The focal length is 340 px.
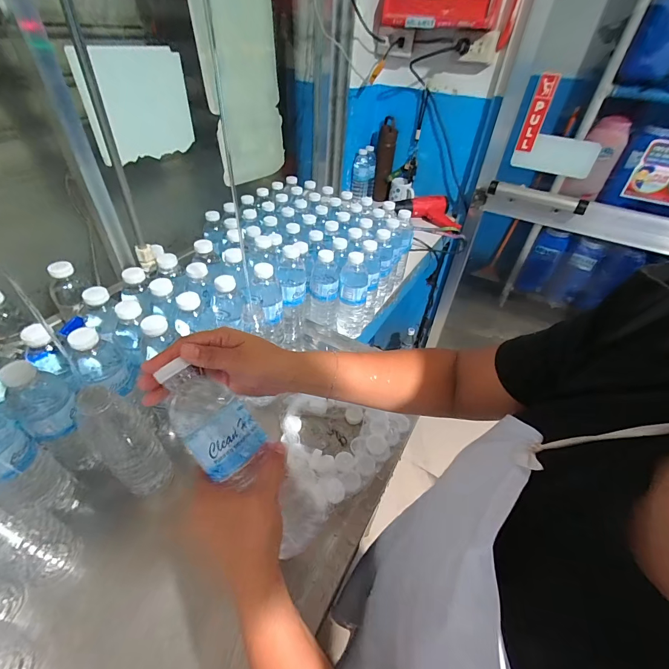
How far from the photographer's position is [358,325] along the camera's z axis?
81.7cm

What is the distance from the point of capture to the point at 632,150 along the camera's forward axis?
62.92 inches

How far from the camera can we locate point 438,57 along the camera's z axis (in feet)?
3.256

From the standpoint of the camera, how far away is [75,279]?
1.805ft

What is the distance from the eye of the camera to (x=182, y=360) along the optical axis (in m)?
0.307

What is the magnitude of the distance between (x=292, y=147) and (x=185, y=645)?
1.551m

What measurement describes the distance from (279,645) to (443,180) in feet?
4.691

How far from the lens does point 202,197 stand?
2.875ft

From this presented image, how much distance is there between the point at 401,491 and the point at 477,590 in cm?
137.5

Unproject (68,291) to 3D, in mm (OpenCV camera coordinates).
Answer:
(-433, -70, 551)

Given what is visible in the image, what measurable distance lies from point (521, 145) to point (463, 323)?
1308mm

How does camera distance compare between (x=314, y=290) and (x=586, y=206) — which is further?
(x=586, y=206)

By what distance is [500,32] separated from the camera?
0.961m

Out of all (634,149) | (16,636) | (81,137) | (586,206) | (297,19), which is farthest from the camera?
(634,149)

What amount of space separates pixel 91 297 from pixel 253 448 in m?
0.359

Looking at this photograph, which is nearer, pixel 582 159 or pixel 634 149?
pixel 582 159

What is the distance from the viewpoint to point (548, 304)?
7.134 feet

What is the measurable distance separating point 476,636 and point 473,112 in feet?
4.571

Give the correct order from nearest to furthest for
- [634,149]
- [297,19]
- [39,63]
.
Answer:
1. [39,63]
2. [297,19]
3. [634,149]

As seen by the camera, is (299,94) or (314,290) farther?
(299,94)

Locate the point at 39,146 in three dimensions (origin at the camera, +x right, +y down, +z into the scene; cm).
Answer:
(-61.7, -39.3, 70.5)

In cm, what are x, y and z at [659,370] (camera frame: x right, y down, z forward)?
(19.6, 2.2, 20.4)

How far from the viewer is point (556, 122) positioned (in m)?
2.062
